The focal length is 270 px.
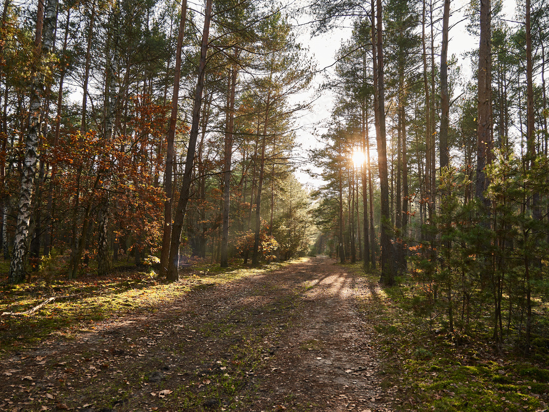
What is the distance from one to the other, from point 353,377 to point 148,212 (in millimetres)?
9704

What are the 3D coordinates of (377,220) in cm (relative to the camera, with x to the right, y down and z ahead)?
(2251, 324, 5950)

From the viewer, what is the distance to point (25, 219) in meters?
8.41

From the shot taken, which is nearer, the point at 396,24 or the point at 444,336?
the point at 444,336

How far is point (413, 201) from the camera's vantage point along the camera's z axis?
13150 mm

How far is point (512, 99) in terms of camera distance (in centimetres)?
1904

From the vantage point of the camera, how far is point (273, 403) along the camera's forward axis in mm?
3476

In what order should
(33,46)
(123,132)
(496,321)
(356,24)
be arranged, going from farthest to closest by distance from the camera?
(123,132)
(356,24)
(33,46)
(496,321)

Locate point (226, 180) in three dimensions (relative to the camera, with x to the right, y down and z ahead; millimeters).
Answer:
(-2897, -1543, 16773)

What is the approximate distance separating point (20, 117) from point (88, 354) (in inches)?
566

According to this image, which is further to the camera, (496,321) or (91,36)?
(91,36)

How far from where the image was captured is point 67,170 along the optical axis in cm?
941

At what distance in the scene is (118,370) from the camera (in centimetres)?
403

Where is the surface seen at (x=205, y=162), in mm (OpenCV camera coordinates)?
(-4842, -3027, 19283)

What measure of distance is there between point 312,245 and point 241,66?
53484 mm

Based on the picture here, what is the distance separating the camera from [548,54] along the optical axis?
15483 millimetres

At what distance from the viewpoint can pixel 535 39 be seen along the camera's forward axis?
14.6m

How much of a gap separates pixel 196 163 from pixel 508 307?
18242mm

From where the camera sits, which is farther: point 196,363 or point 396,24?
point 396,24

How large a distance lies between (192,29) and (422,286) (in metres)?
12.0

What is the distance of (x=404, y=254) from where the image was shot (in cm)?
1629

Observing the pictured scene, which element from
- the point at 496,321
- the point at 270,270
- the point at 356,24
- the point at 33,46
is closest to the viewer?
the point at 496,321

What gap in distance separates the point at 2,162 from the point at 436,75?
62.5 feet
